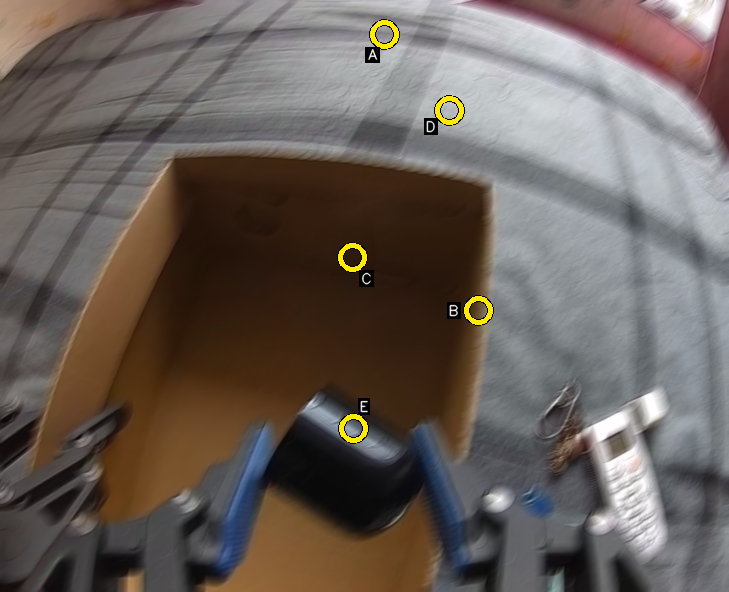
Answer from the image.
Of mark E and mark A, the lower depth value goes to mark E.
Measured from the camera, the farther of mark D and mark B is mark D.
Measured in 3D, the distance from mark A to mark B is 56.9 cm.
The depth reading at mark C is 28.5 cm.
